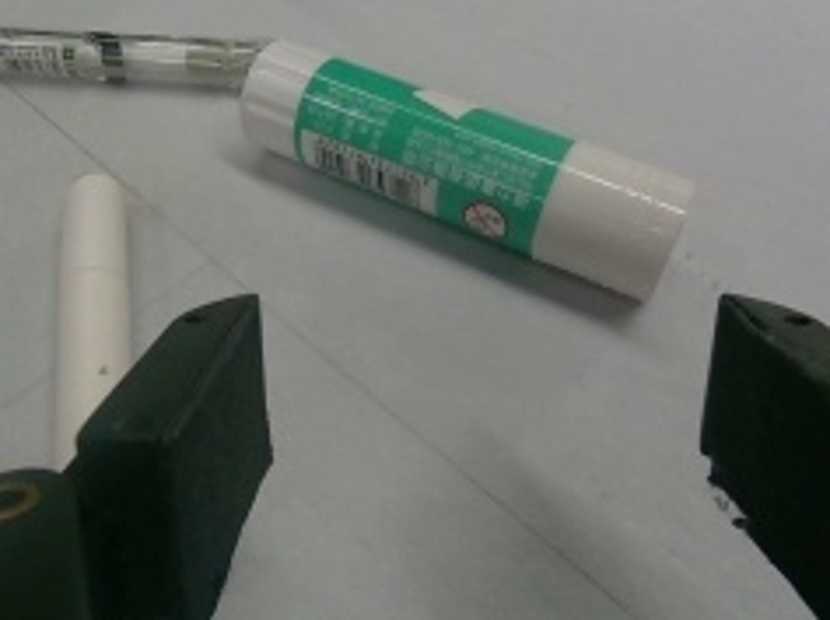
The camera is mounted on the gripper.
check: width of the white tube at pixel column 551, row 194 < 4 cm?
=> Yep.
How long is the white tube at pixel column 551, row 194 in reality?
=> Looks like 9.6 cm.
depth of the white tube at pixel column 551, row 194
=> About 14.9 cm from the camera.
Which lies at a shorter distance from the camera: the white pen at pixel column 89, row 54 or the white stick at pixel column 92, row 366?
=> That would be the white stick.
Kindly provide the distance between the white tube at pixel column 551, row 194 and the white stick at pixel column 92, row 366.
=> It comes to 9.1 cm.
